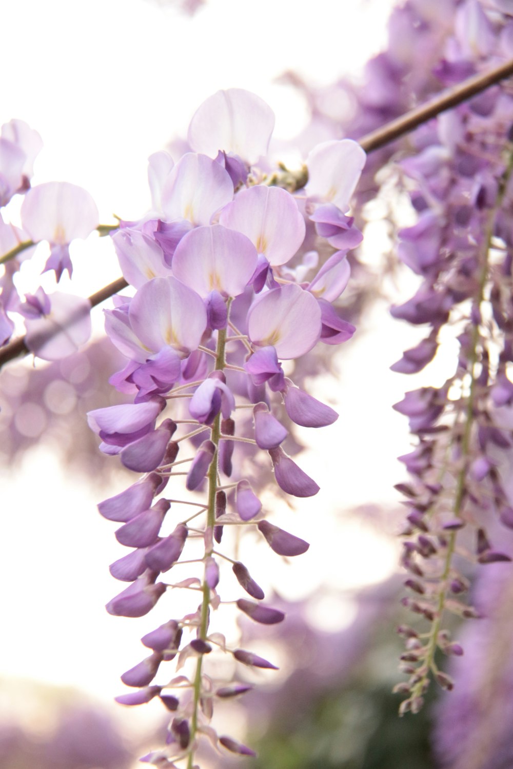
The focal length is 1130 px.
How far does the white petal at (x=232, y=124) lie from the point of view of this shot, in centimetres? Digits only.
31.3
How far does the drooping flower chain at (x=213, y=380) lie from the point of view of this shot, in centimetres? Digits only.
26.5
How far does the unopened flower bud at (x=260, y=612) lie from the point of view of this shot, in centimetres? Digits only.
28.0
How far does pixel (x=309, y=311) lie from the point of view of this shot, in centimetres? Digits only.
27.7
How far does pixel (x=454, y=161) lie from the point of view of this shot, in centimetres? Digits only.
40.7
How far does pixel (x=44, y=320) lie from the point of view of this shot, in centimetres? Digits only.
31.4
